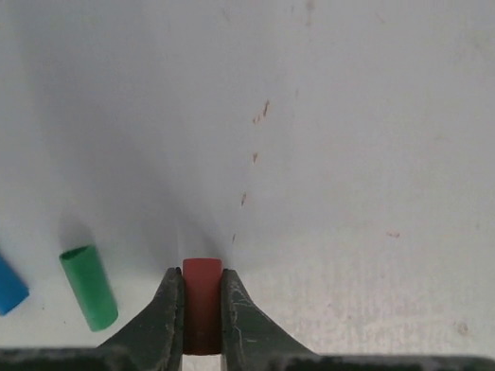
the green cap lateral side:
left
